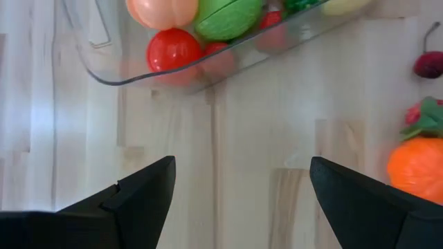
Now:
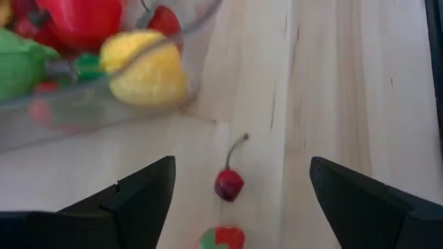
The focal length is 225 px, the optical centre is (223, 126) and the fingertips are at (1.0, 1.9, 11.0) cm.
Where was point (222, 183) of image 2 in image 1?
[429, 63]
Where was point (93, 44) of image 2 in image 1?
out of view
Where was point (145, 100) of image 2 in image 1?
[345, 8]
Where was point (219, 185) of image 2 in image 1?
[425, 65]
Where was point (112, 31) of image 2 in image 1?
out of view
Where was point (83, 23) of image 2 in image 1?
out of view
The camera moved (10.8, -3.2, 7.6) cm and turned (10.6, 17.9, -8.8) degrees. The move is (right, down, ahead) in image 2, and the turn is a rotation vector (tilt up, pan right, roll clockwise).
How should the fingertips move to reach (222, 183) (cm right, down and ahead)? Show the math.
Same point in image 1: (429, 63)
Lens distortion: small
Corrected for the turn = (429, 63) rotated by (-10.6, -17.9, 8.8) degrees = (326, 135)
Parallax in x = 326 − 222 = 104 px
Pixels from centre = 326 − 223 = 103 px
Depth = (focal length × move right − pixels from centre × move ahead) / parallax = (225 × 10.8 − 103 × 7.6) / 104 = (2430 − 782.8) / 104 = 1647.2 / 104 = 15.8 cm
Right of the camera = (x − centre x) × depth / focal length = (222 − 223) × 15.8 / 225 = -0.1 cm
Down from the camera = (y − centre y) × depth / focal length = (183 − 126) × 15.8 / 225 = 4.0 cm
From the fingertips = (right, down, depth) − fingertips = (-0.1, 4.0, 15.8) − (1.0, 1.9, 11.0) = (-1.1, 2.1, 4.8) cm
Between the fingers? no
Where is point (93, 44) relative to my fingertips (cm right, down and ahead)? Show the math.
Same point in image 1: out of view, so can't triangulate
Depth ≈ 15.3 cm
Right of the camera = (x − centre x) × depth / focal length = (93 − 223) × 15.3 / 225 = -8.8 cm
Down from the camera = (y − centre y) × depth / focal length = (44 − 126) × 15.3 / 225 = -5.6 cm
From the fingertips = (right, down, depth) − fingertips = (-8.8, -5.6, 15.3) − (1.0, 1.9, 11.0) = (-9.8, -7.5, 4.3) cm
Between the fingers? no
